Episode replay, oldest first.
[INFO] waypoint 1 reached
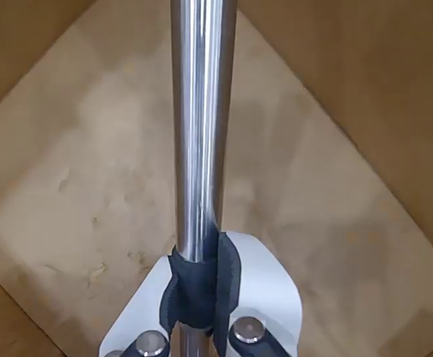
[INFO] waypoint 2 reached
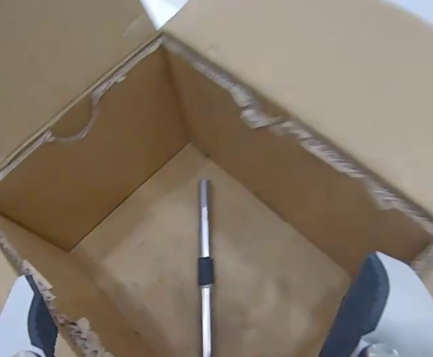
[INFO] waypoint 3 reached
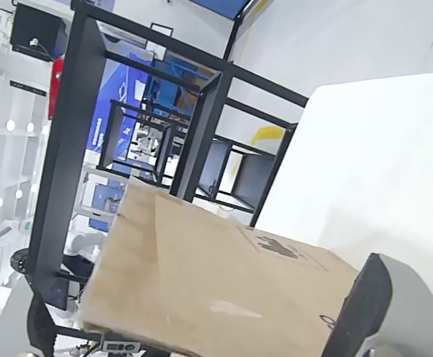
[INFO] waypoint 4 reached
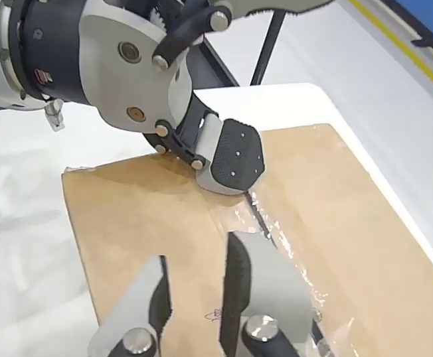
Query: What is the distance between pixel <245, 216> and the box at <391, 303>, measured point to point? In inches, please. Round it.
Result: about 4 inches
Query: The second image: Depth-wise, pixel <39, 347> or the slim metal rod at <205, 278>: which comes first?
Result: pixel <39, 347>
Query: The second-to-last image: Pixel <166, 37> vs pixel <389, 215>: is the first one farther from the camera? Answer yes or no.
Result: yes
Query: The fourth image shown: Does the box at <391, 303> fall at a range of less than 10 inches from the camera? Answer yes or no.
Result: yes
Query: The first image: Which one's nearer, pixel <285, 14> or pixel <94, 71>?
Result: pixel <285, 14>
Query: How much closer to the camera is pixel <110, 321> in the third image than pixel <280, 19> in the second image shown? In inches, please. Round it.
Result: 8 inches
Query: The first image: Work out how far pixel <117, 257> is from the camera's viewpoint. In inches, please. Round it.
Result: about 8 inches
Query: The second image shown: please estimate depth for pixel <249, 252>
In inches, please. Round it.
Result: about 15 inches
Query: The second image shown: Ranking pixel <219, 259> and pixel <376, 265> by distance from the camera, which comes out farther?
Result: pixel <219, 259>
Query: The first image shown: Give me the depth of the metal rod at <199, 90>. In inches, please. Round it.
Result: about 3 inches
